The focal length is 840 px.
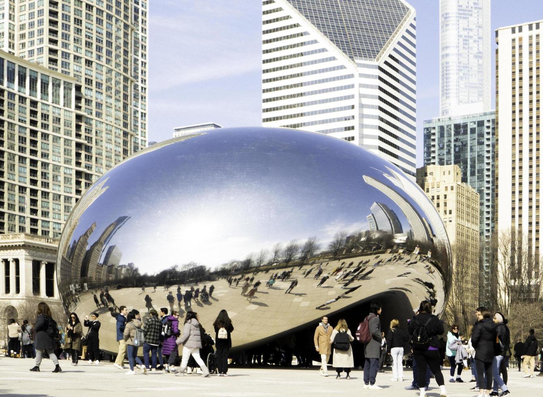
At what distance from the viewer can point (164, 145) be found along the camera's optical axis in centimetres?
2122

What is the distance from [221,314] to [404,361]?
36.3 ft

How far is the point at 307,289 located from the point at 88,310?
18.4 feet

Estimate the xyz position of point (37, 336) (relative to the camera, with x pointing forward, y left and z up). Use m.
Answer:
(17.69, 4.93, -2.91)

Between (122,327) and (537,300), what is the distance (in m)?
50.7

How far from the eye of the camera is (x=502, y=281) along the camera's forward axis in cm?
6372

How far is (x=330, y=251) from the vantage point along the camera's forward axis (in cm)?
1880

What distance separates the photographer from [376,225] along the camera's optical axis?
19484 millimetres

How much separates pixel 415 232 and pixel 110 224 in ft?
23.9

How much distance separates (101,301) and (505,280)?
158 feet

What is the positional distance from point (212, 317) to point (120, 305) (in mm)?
2257

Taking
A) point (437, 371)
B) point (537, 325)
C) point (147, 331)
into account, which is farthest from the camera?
point (537, 325)

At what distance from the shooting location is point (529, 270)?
6316 centimetres

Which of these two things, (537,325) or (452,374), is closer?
(452,374)

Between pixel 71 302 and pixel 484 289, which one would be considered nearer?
pixel 71 302

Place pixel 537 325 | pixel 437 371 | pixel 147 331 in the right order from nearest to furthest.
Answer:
pixel 437 371
pixel 147 331
pixel 537 325

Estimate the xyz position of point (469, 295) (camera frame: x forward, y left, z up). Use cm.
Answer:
(6500, -1533, -748)

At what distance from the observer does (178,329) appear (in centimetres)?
1877

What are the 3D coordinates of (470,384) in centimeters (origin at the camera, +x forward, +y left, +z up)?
(1911, -453, -424)

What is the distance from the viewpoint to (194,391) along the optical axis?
1238 centimetres

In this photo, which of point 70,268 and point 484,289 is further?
point 484,289

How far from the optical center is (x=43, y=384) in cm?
1327

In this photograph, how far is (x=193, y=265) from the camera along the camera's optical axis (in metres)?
18.6
